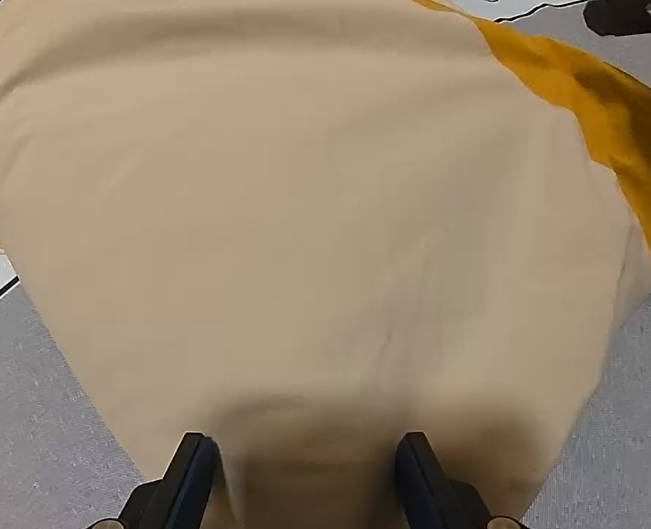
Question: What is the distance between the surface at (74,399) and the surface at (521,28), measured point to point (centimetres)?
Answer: 52.6

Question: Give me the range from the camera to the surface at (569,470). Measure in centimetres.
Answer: 17.7

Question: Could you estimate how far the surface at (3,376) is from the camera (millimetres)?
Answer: 195

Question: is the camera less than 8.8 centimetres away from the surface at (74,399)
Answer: no

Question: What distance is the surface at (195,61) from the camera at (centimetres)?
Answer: 19.6

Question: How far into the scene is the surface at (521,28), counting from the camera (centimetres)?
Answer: 41.3

